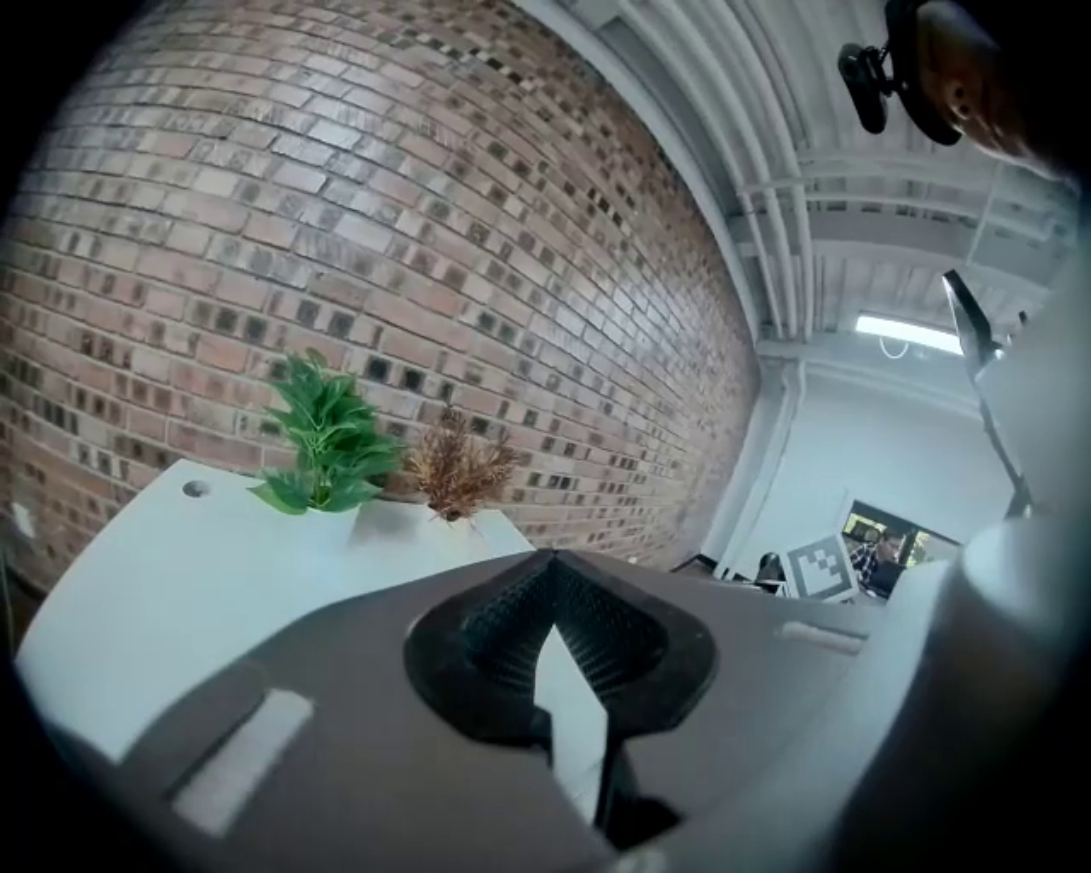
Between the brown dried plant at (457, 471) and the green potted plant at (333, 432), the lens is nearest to the green potted plant.
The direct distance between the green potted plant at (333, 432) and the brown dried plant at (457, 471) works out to 7.8 inches.
